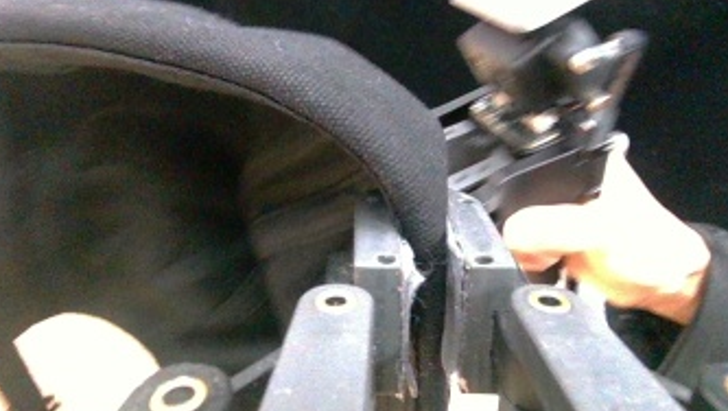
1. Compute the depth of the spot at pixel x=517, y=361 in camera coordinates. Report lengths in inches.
2.7
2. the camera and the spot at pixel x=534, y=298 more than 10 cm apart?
No.
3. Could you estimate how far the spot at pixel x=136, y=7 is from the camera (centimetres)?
8.9
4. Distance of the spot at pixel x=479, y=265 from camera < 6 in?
Yes.
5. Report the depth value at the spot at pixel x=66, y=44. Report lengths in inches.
3.5
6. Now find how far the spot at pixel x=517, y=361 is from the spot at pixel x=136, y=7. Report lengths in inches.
3.6
